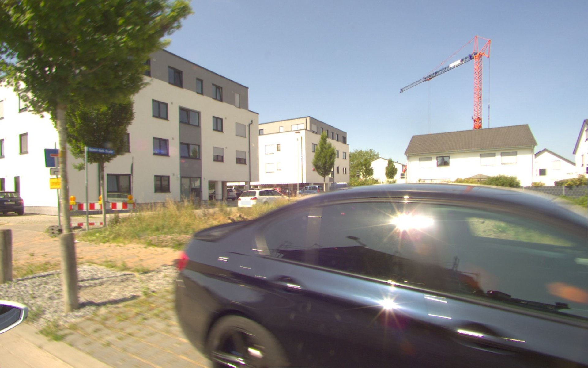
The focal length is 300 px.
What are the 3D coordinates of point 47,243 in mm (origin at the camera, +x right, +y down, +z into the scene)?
(-6961, 1465, 8497)

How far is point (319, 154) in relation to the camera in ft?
95.3

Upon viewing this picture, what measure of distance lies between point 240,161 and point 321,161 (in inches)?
366

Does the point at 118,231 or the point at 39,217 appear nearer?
the point at 118,231

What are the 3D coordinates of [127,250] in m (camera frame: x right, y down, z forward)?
(-4.00, 1.39, 7.22)

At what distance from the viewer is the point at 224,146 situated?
3011 centimetres

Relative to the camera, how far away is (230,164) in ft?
101

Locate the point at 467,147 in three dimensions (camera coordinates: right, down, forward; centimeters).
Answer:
(2188, -506, 3798)

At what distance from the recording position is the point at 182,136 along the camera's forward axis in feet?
84.1

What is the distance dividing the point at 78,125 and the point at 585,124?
51394 millimetres

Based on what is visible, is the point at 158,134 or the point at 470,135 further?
the point at 470,135

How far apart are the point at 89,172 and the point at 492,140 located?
141 ft

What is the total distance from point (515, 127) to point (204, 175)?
4048 cm

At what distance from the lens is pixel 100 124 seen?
11118mm

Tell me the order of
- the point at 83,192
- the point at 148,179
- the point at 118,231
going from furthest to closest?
1. the point at 148,179
2. the point at 83,192
3. the point at 118,231

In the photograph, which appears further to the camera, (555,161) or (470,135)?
(555,161)

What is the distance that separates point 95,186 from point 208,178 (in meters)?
9.97

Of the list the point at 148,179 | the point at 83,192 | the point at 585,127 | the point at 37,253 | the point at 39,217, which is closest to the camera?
the point at 37,253

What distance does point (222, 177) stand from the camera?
97.8 feet

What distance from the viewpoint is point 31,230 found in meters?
11.2

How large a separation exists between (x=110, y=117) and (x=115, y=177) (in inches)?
446

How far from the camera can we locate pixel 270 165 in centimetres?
4843

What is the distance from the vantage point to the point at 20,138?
71.0 ft
